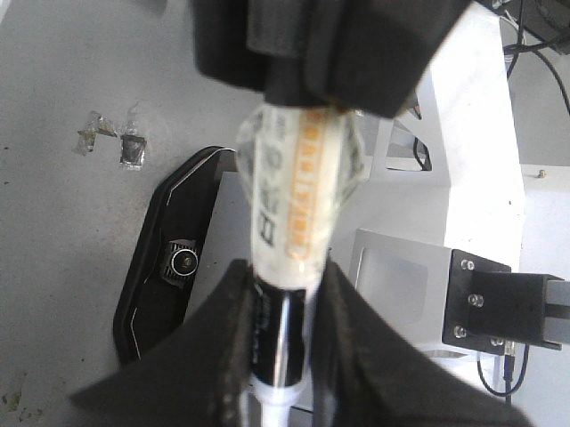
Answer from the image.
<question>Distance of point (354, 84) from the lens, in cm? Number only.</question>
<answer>6.9</answer>
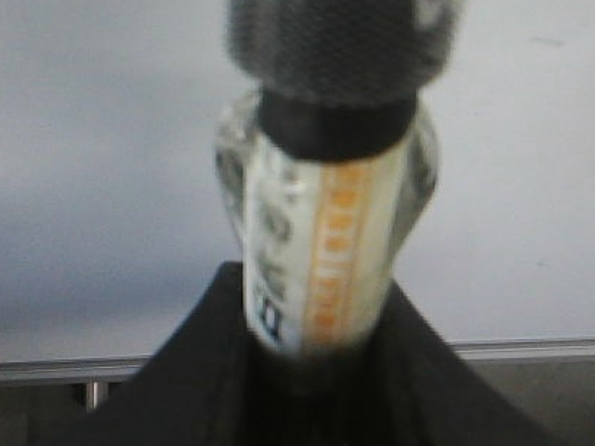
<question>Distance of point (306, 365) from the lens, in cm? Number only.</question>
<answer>9.7</answer>
